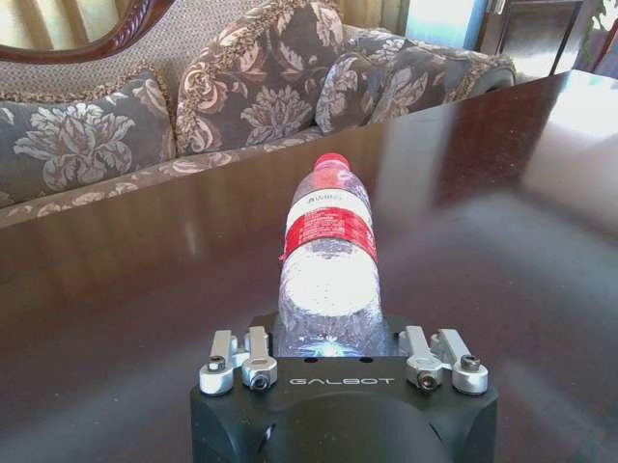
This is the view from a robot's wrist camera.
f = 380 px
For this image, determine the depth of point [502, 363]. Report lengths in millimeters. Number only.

230

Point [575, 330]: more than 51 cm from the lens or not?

No.

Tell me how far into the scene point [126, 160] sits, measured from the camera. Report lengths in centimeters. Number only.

117.4

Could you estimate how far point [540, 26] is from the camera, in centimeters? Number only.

195.6

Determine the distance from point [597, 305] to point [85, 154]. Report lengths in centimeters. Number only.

123.3

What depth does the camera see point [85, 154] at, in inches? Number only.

43.4

